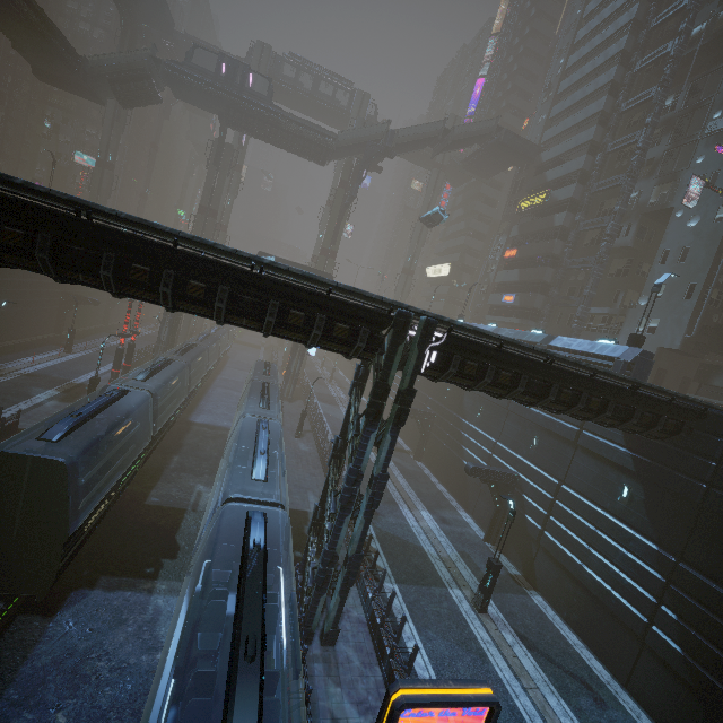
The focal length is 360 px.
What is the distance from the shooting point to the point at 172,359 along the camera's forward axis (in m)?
25.0

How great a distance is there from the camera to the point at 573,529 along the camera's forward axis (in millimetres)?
18516

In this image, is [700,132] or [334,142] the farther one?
[334,142]

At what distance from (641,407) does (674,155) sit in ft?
104

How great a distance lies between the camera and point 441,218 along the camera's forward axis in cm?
3669

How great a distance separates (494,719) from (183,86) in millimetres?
51397

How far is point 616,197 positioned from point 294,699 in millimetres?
46473

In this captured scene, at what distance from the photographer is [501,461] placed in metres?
24.7

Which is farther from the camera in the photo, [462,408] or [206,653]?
[462,408]

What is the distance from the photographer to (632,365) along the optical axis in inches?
744

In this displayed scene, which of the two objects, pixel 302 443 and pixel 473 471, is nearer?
pixel 473 471

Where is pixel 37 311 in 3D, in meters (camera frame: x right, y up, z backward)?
(-33.21, 5.16, -37.09)

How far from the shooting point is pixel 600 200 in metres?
38.4

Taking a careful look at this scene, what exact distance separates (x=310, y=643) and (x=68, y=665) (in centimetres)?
729

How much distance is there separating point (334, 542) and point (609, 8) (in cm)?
6029

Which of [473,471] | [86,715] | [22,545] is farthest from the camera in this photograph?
[473,471]

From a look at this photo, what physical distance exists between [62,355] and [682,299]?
5420 cm

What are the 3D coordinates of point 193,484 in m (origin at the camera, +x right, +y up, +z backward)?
(-10.25, -7.49, -22.09)

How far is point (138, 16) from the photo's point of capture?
46750 millimetres

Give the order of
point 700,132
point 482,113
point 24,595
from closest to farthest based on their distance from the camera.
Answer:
point 24,595
point 700,132
point 482,113

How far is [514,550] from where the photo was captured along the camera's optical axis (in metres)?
22.0

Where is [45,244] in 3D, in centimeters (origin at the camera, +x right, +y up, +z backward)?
(-732, 271, -838)

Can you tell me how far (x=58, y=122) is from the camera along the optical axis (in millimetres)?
63156
